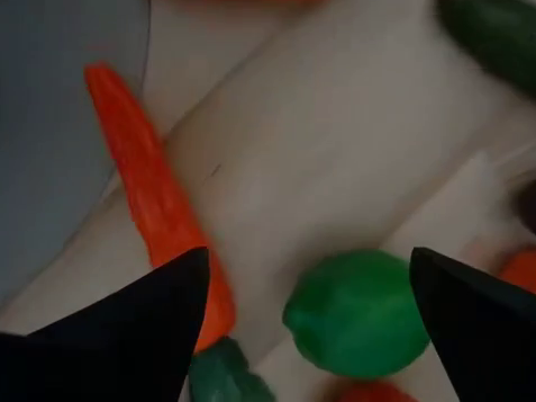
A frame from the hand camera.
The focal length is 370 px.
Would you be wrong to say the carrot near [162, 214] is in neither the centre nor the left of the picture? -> yes
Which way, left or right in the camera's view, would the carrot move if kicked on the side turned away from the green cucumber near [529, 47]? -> right
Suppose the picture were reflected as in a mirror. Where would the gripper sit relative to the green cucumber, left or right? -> right
